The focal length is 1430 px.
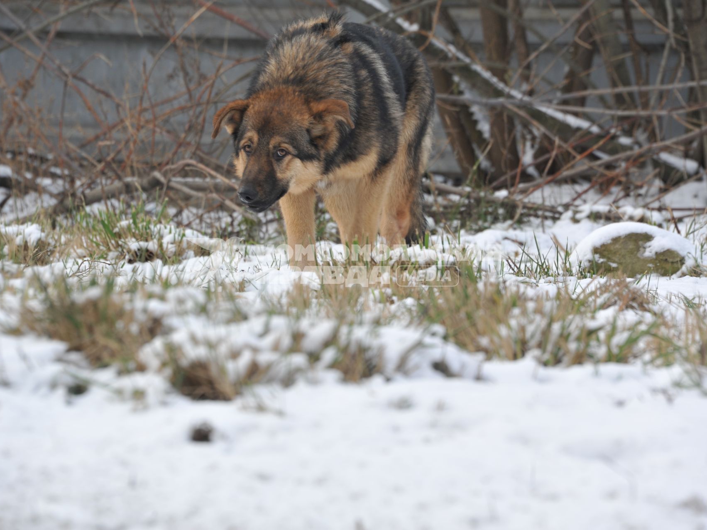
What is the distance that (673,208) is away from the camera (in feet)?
48.0

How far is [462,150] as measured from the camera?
1723 cm

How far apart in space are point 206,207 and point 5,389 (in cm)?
977

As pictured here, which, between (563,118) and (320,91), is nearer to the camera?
(320,91)

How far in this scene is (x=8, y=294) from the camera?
18.0 feet

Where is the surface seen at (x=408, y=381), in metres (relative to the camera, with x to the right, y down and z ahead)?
(0.18, 0.38, 4.67)

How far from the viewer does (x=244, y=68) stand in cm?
2008

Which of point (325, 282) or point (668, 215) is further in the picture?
point (668, 215)

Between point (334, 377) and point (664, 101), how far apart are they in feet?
30.4

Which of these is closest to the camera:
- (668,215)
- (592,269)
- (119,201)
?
(592,269)

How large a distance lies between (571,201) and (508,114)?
83.3 inches

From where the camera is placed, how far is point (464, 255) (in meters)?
8.09

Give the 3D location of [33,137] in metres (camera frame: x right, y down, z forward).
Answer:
(-3.35, -1.33, 14.99)

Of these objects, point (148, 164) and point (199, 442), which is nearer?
point (199, 442)

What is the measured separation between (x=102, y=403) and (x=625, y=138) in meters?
11.9

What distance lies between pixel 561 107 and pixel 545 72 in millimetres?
979

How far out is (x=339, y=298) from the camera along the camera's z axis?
5949mm

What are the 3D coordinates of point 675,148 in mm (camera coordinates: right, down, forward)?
(3218, -1163, 14346)

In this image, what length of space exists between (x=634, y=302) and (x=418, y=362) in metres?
2.19

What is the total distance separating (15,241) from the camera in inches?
343

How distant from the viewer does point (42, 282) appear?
17.4 ft

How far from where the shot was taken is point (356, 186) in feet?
32.7

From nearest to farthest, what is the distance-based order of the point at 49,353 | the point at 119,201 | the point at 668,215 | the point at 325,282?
1. the point at 49,353
2. the point at 325,282
3. the point at 119,201
4. the point at 668,215
